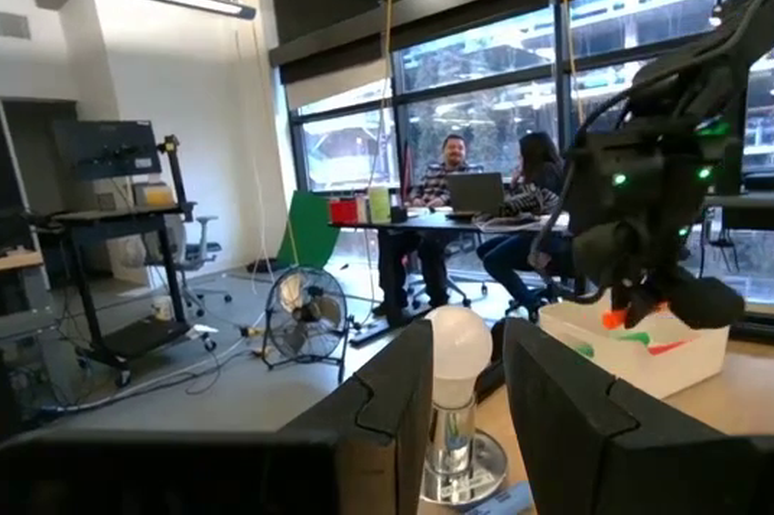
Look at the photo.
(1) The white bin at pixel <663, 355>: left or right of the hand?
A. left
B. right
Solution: B
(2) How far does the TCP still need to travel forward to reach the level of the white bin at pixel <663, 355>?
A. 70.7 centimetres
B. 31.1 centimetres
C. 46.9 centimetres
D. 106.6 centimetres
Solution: B
